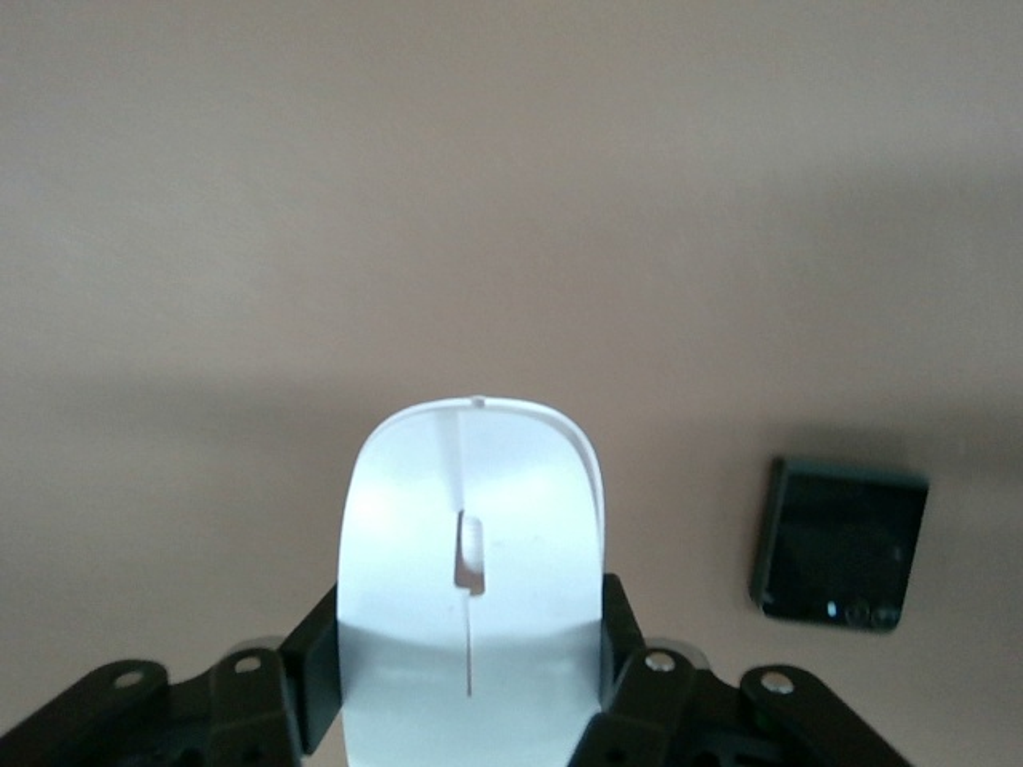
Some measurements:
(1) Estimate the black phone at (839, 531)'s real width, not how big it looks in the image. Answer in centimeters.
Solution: 7.3
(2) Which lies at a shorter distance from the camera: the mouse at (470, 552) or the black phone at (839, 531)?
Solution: mouse
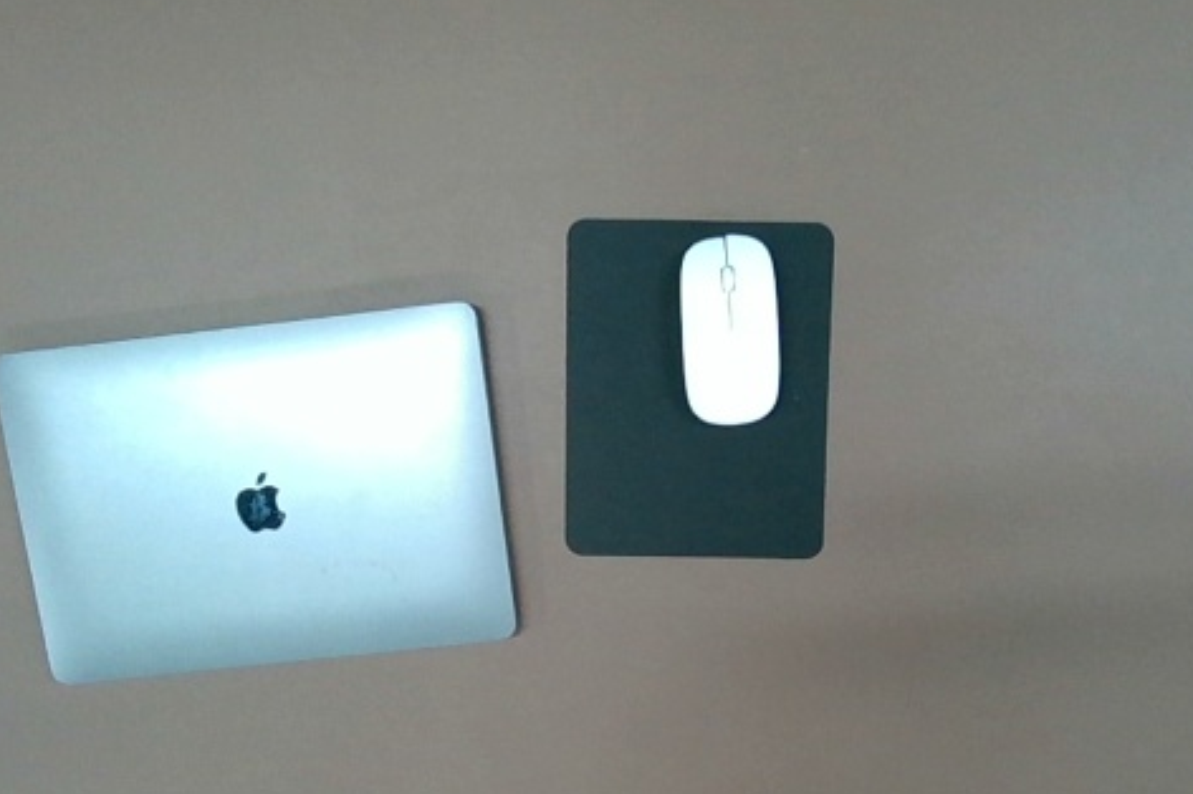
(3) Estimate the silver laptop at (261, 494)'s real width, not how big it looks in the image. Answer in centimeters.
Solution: 21.0
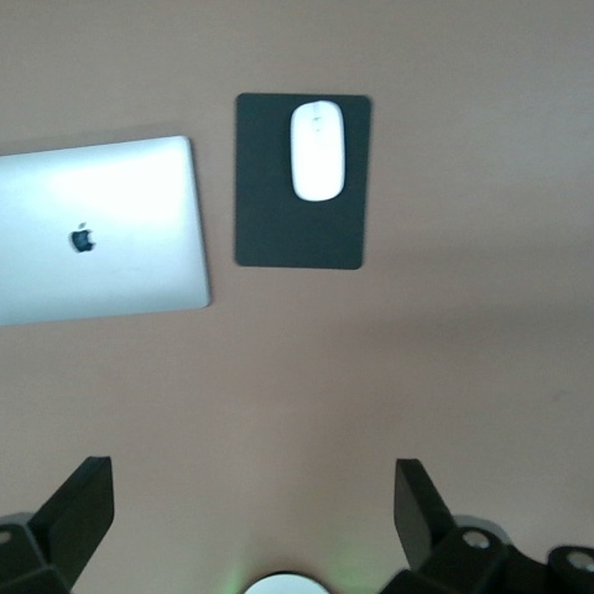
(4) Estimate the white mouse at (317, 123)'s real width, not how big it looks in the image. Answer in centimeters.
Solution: 6.1
